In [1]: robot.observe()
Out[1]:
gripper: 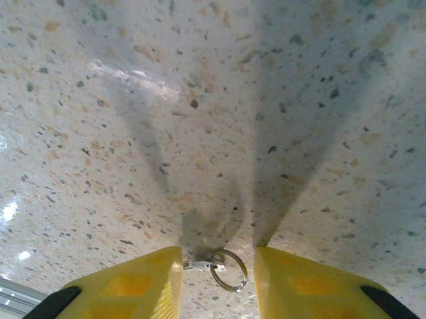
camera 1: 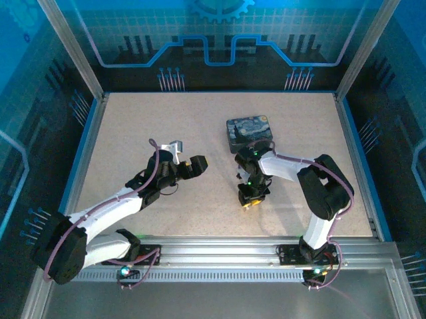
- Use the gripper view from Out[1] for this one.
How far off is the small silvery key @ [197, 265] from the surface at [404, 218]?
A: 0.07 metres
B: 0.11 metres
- A
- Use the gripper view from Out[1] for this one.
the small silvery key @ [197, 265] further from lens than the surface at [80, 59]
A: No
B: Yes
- B
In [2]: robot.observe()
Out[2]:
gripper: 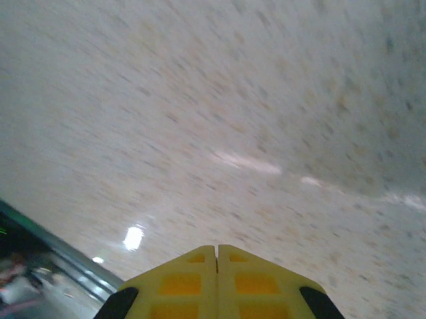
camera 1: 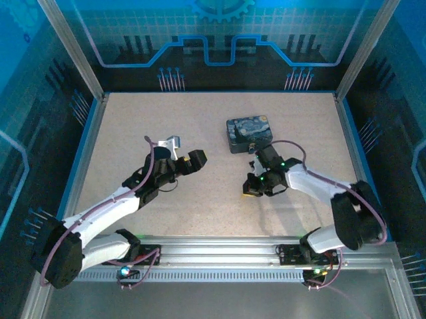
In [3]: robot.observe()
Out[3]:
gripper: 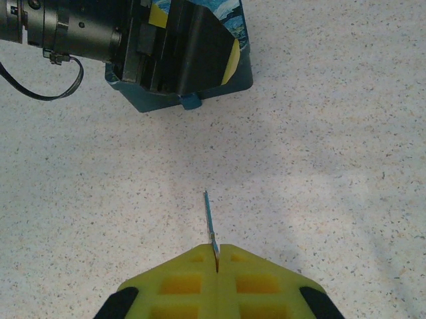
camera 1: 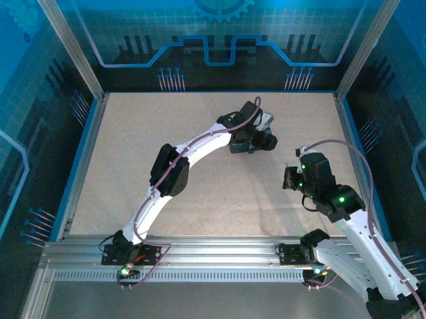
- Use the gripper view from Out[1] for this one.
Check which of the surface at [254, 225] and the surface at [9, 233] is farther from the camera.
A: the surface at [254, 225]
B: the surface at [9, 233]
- B
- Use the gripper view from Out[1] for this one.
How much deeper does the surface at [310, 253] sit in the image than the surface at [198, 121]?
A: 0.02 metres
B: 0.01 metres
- A
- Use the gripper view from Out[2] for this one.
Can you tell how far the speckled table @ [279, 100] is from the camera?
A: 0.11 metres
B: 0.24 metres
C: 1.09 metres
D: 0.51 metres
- A
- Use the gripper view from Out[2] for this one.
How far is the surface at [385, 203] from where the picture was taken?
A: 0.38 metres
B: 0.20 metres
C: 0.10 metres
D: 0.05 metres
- C
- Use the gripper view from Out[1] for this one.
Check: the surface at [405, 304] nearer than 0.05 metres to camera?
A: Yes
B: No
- B
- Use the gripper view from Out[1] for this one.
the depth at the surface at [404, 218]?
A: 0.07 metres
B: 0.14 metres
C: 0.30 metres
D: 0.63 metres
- A
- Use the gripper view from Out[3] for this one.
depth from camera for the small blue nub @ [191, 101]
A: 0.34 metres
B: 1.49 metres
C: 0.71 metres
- A
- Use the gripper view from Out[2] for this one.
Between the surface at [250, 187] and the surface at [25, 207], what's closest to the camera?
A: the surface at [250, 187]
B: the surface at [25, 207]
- A
